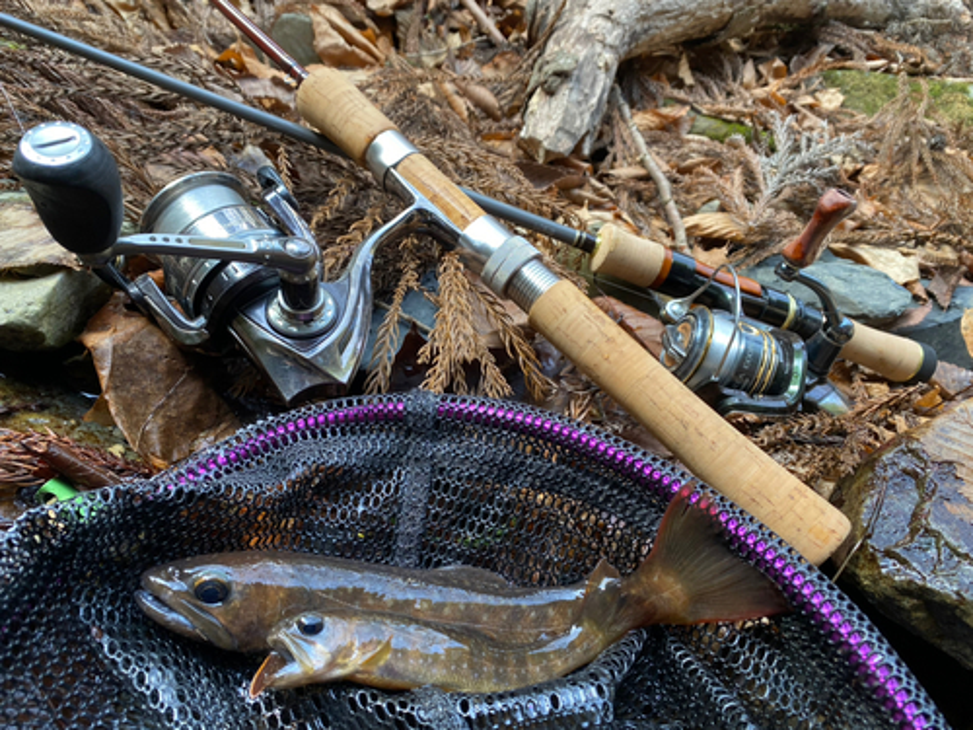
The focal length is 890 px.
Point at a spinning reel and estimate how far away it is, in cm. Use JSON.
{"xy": [209, 261], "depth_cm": 32.0}
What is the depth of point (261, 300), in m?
0.325
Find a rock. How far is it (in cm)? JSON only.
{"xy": [845, 289], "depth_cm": 48.8}
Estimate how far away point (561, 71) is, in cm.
52.5
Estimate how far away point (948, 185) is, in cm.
59.3
